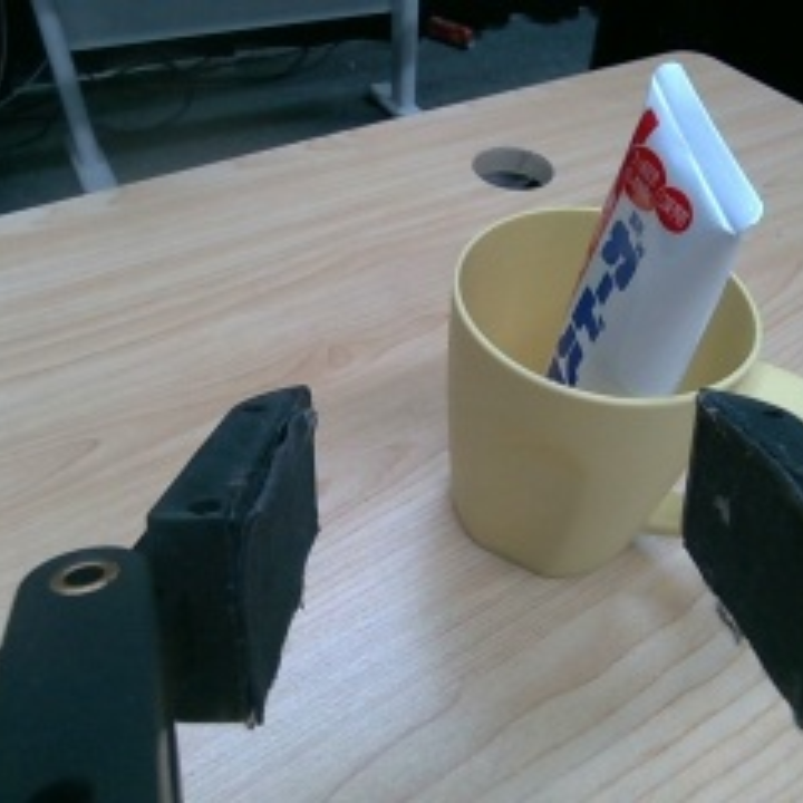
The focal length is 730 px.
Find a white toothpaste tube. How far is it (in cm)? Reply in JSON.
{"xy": [680, 215], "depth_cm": 14.7}
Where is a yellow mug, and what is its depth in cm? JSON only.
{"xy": [567, 456], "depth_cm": 19.7}
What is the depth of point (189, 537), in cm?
6.9
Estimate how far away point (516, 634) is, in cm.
24.2
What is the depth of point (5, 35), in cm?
153.2
